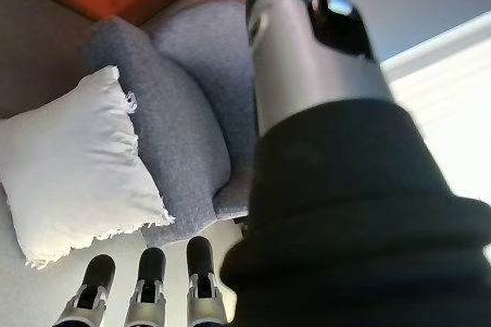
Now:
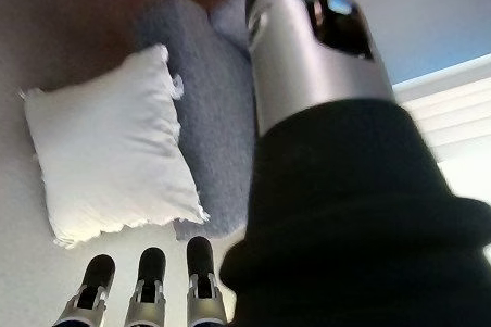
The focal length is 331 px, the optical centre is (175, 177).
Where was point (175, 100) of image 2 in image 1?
[130, 114]
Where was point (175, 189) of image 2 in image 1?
[140, 195]
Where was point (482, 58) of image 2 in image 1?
[387, 60]
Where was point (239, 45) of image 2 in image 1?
[182, 63]
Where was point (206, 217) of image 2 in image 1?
[172, 220]
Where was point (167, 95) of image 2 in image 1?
[123, 109]
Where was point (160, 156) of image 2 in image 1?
[122, 166]
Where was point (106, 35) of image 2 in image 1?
[56, 64]
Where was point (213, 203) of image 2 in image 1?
[176, 206]
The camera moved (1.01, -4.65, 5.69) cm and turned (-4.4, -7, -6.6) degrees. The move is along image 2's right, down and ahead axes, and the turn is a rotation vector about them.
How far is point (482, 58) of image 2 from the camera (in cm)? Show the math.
In image 1: (387, 60)
Lens distortion: small
With the camera's turn undone = (387, 60) rotated by (4.4, 7, 6.6) degrees = (473, 49)
Parallax in x = 473 - 482 = -9 px, too small to triangulate
Estimated depth: about 112.3 cm
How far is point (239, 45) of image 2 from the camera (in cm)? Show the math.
In image 1: (182, 63)
Lens distortion: small
With the camera's turn undone = (182, 63) rotated by (4.4, 7, 6.6) degrees = (239, 36)
Parallax in y = 36 - 45 = -9 px, too small to triangulate
Estimated depth: about 100.4 cm
